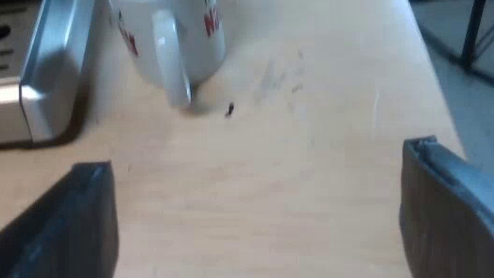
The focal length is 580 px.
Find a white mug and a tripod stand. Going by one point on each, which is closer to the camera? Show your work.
White mug: at (166, 10), depth ≈ 40.9 cm
Tripod stand: at (478, 7), depth ≈ 129.8 cm
Depths: 40.9 < 129.8
Closer to the camera: white mug
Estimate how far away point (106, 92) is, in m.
0.477
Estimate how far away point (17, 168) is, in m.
0.432
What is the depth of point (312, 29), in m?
0.502
